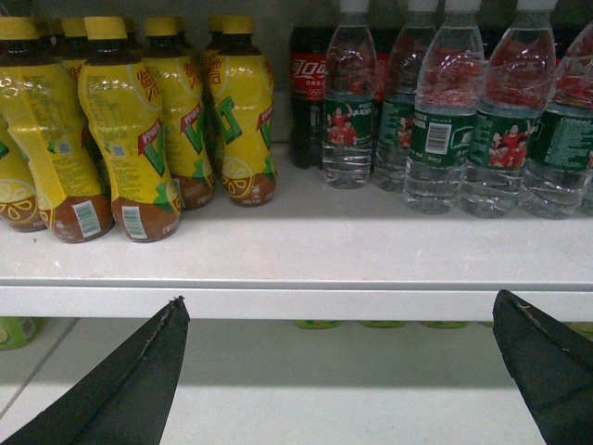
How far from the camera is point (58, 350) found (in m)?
0.590

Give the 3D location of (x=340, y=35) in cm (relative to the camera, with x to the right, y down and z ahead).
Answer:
(4.2, -22.2, 42.2)

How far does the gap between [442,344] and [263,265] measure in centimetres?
38.2

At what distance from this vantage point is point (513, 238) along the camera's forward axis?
1.281 ft

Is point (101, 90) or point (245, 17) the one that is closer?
point (101, 90)

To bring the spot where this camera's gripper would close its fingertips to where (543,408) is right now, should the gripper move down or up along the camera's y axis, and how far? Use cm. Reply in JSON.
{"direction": "down", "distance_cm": 1.8}

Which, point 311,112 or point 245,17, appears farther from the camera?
point 311,112

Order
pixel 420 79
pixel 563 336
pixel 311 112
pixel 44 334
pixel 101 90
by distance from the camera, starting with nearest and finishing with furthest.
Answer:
pixel 563 336 → pixel 101 90 → pixel 420 79 → pixel 311 112 → pixel 44 334

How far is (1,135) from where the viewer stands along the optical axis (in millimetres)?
356

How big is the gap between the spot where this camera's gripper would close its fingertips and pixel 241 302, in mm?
245

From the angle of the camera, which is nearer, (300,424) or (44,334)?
(300,424)

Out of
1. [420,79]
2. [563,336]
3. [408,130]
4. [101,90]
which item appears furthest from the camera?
[408,130]

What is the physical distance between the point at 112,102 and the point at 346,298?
259 mm

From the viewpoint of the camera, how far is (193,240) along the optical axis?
391 mm

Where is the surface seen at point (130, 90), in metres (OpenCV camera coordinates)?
(-0.145, -0.118, 0.311)

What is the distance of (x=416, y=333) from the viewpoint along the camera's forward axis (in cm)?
61.2

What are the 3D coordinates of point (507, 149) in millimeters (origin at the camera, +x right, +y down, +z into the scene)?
(209, -84, 381)

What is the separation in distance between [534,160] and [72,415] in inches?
18.52

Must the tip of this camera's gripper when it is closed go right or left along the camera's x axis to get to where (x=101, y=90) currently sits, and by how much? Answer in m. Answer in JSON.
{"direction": "left", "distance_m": 0.175}

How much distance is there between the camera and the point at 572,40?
0.378m

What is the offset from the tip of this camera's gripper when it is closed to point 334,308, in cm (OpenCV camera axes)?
(1.8, 4.7, 23.4)

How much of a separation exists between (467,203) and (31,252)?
1.553 feet

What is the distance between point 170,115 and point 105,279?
17.6 centimetres

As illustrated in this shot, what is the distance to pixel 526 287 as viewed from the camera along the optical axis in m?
0.332

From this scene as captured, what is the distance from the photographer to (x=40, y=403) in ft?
1.678

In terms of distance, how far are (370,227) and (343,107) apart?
149 millimetres

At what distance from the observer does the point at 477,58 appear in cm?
36.2
